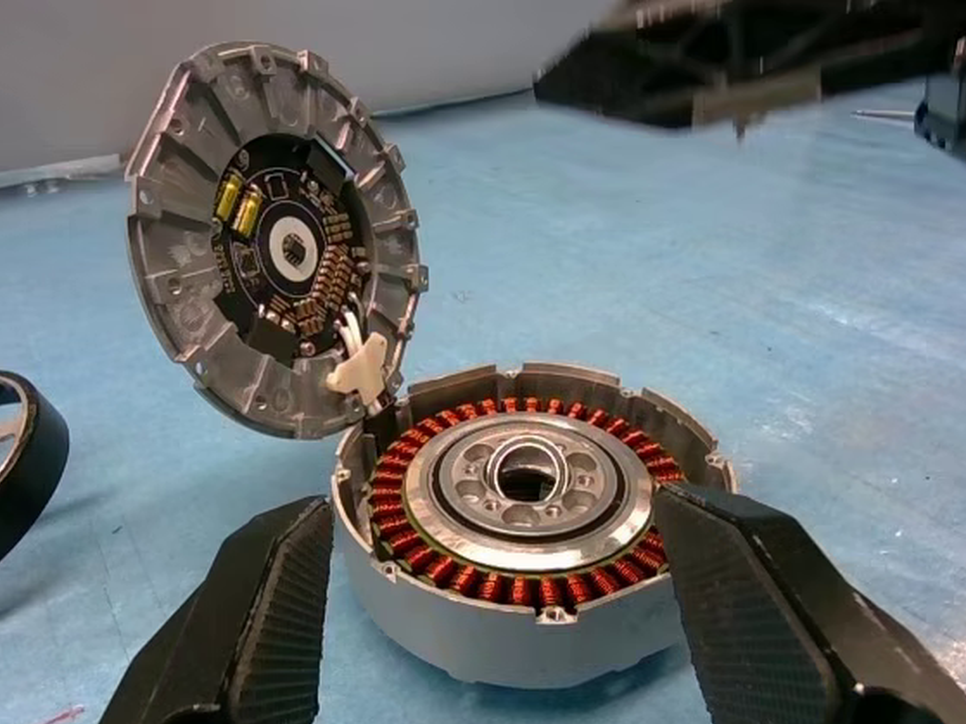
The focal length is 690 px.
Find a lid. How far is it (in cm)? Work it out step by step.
Pixel: (280, 275)
Edges: (238, 43), (309, 437)
Span in pixels = sqrt((309 - 238)^2 + (437 - 43)^2) = 400 px
Actual span: about 8.5 cm
Depth = focal length * actual span / span in pixels = 690 * 8.5 / 400 = 14.7 cm
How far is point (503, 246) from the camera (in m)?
0.348
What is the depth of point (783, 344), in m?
0.259
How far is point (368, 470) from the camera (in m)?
0.174
